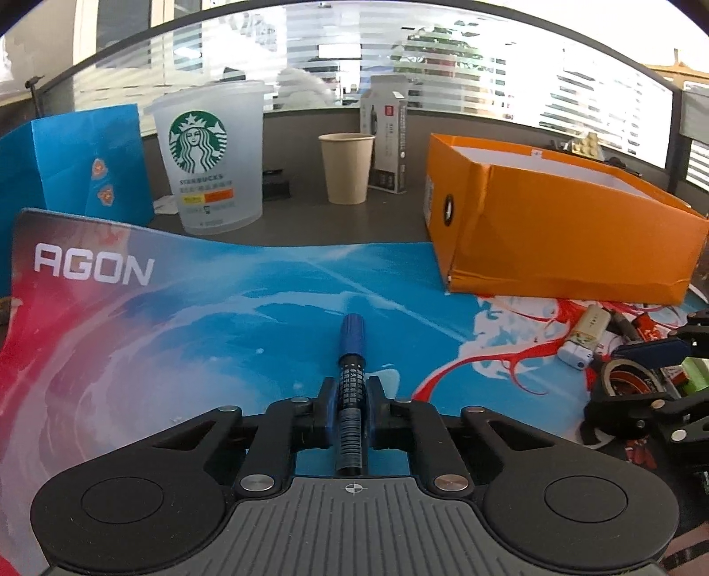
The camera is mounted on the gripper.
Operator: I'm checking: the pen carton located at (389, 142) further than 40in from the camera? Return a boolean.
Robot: false
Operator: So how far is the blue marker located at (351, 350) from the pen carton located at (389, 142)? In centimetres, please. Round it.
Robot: Around 39cm, point to point.
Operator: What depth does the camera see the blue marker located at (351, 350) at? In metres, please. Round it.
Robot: Maybe 0.16m.
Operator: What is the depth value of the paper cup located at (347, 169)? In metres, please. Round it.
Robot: Its depth is about 0.41m.
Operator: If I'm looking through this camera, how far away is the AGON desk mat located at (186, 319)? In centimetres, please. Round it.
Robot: Roughly 23cm from the viewpoint.
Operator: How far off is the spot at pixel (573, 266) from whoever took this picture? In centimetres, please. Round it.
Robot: Depth: 22cm.
